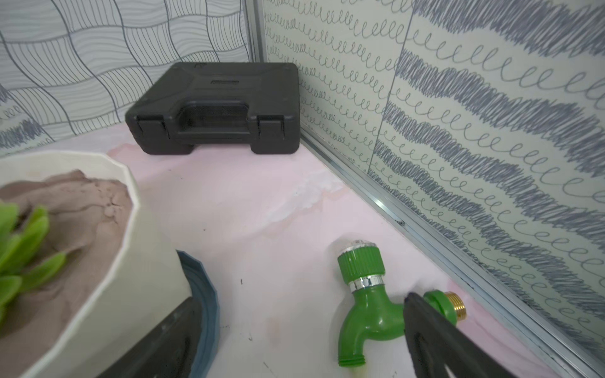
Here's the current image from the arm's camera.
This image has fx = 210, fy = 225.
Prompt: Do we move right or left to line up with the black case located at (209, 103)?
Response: Should be left.

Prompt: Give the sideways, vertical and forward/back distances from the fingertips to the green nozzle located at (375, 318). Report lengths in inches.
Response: It's 2.3 inches to the right, 2.8 inches down and 1.6 inches forward.

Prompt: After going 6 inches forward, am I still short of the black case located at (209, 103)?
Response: Yes

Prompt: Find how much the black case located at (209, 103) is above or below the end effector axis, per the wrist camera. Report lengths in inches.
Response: I'd say 2.0 inches up.

